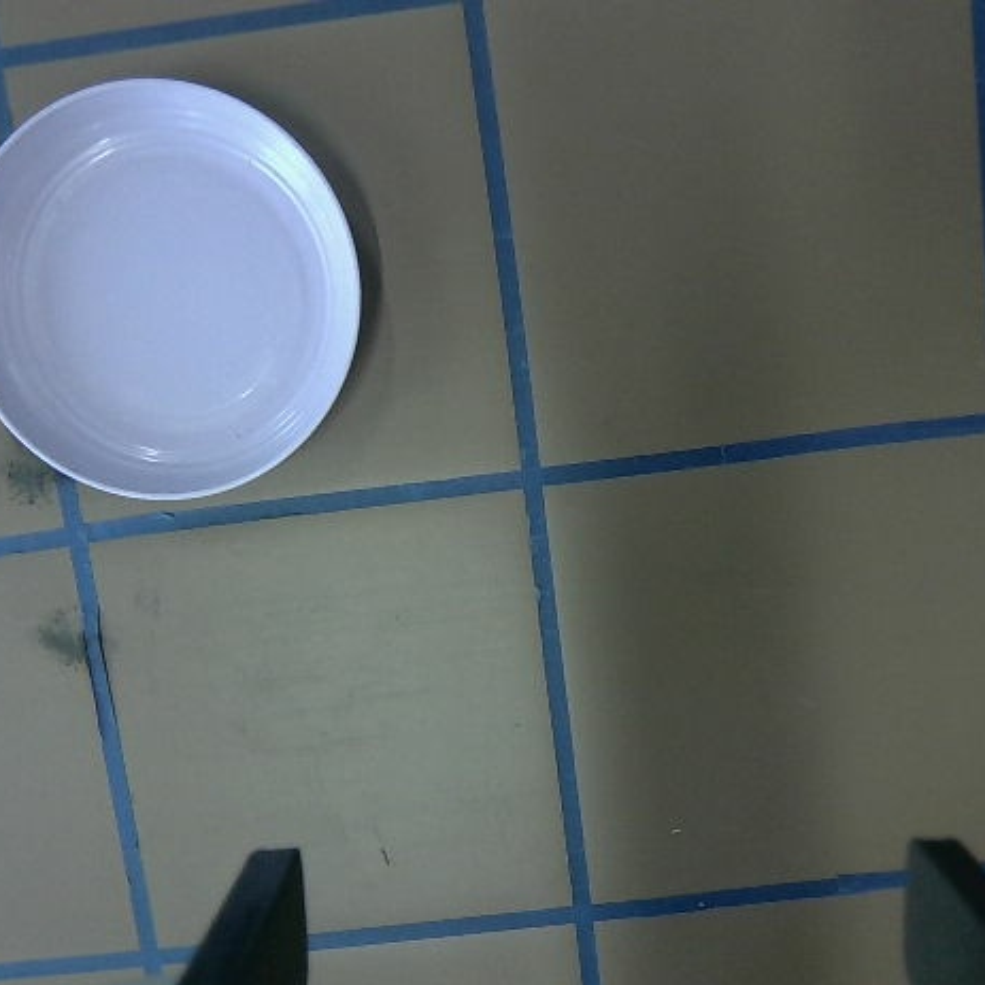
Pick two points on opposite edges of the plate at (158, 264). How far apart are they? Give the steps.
True size: about 20.0 cm
Edges: (155, 79), (155, 498)
Size in pixels = 498 - 79 = 419 px
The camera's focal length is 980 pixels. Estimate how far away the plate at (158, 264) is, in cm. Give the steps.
Distance = focal length * true size / size in pixels = 980 * 20.0 / 419 = 46.8 cm
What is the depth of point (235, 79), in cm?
48.4
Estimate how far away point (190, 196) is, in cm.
48.7
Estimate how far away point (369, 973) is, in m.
0.539
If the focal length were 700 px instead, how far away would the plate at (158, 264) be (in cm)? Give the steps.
Distance = focal length * true size / size in pixels = 700 * 20.0 / 419 = 33.4 cm
